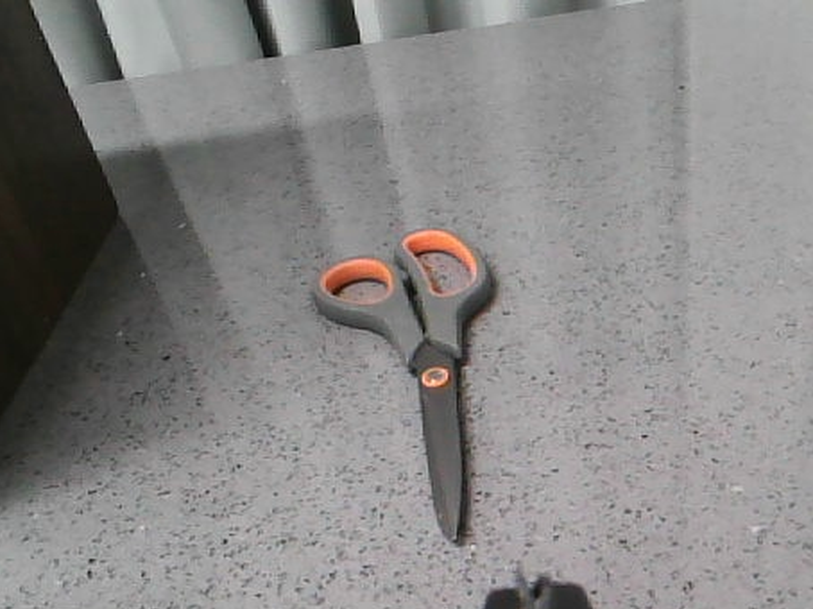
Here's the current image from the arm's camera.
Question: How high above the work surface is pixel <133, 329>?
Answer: ~0.0 cm

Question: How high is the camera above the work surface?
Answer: ~20.9 cm

